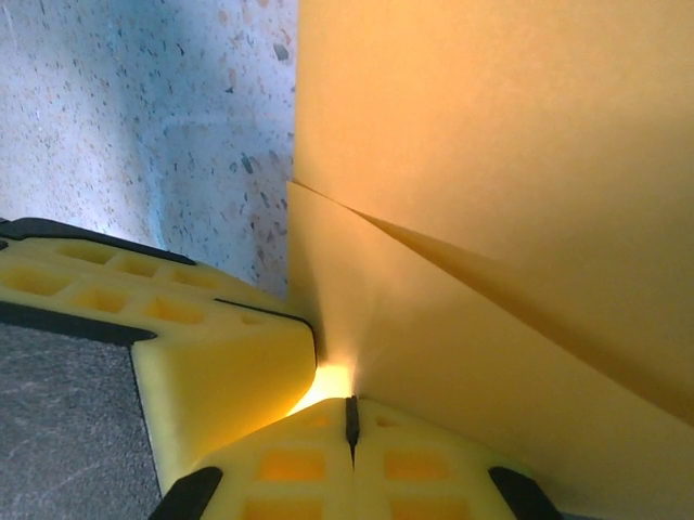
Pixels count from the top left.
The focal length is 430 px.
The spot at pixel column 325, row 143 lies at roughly 76 mm from the camera.
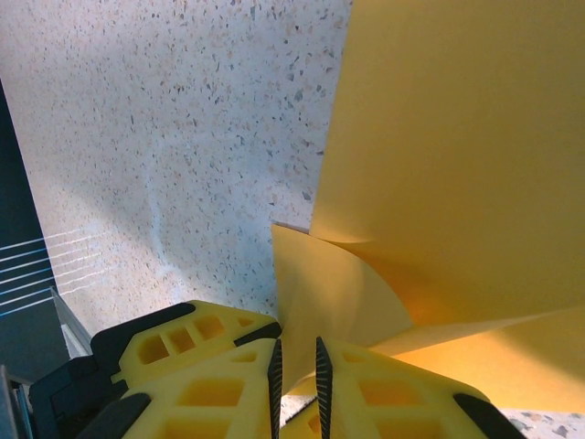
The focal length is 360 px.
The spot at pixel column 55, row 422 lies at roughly 112 mm from the camera.
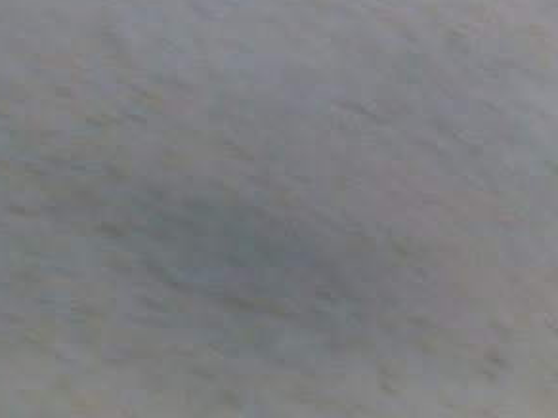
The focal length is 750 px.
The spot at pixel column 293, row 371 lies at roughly 254 mm from the camera.
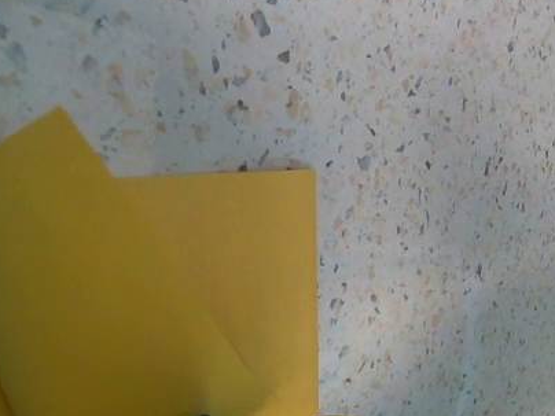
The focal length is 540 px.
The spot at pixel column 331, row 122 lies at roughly 111 mm from the camera.
